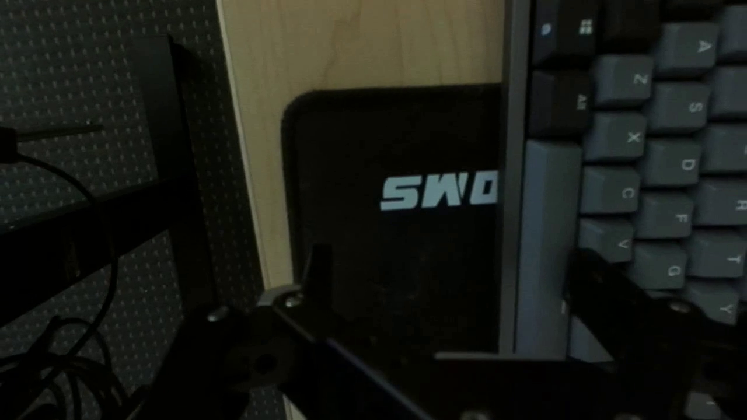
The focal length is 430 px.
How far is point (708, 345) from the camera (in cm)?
11.1
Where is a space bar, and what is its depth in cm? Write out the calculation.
Location: (545, 233)
Opposite edges: (520, 247), (568, 250)
Span in the image = √((568 − 520)² + (250 − 247)²) = 48 px
Physical span ≈ 1.7 cm
Depth = focal length × physical span / span in the image = 430 × 1.7 / 48 = 15.2 cm
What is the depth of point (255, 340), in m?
0.109
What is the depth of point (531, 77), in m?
0.149
